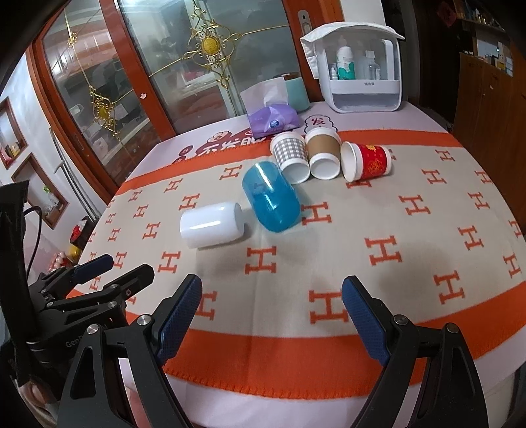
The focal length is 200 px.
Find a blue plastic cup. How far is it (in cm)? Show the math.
Location: (272, 201)
Edges: (251, 206), (292, 186)
Size in pixels = √((292 - 251)² + (206 - 186)²) = 46 px
True size ≈ 7.1 cm
Depth = focal length × true size / size in pixels = 200 × 7.1 / 46 = 30.9 cm
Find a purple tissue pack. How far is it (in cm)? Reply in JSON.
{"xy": [273, 119], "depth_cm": 49.9}
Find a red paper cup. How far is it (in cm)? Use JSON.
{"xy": [366, 162], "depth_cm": 29.6}
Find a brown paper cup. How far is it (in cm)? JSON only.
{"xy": [323, 153], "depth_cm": 32.6}
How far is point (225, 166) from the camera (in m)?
0.479
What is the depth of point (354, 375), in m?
0.164
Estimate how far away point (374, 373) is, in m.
0.158
